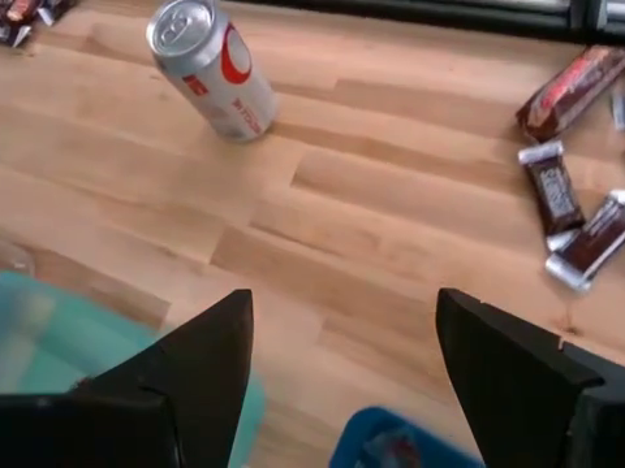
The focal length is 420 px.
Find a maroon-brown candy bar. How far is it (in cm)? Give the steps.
Pixel: (554, 108)
Opposite edges: (527, 134), (613, 48)
Apparent size = √((613 - 527)² + (134 - 48)²) = 122 px
Physical size ≈ 8.8 cm
Distance = focal length × physical size / apparent size = 420 × 8.8 / 122 = 30.3 cm
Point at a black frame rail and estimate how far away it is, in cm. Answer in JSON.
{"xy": [577, 24], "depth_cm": 33.3}
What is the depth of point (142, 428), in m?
0.050
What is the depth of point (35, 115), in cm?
49.0
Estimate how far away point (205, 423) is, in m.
0.071
